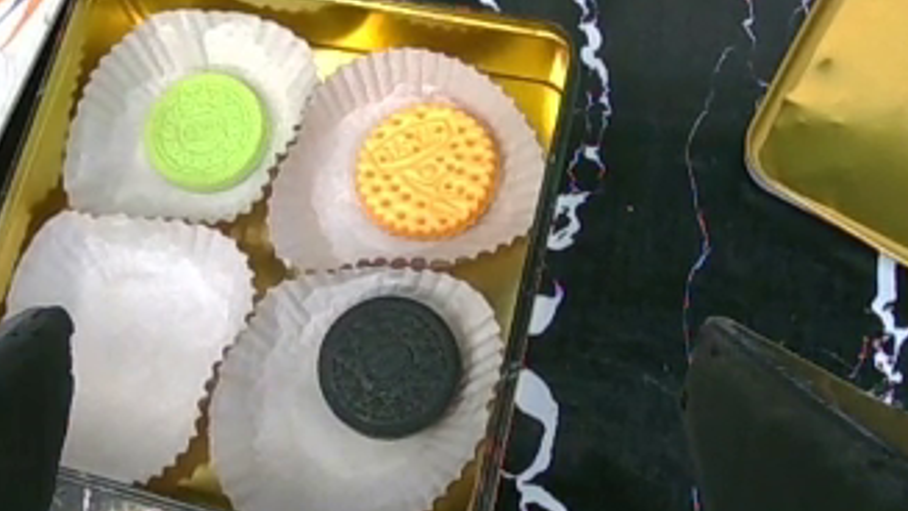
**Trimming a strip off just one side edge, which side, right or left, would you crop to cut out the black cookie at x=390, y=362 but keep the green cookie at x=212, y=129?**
Right

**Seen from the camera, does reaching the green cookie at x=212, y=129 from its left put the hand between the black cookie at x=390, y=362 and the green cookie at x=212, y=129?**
No

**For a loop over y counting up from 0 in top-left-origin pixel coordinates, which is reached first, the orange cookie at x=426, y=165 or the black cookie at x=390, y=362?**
The orange cookie

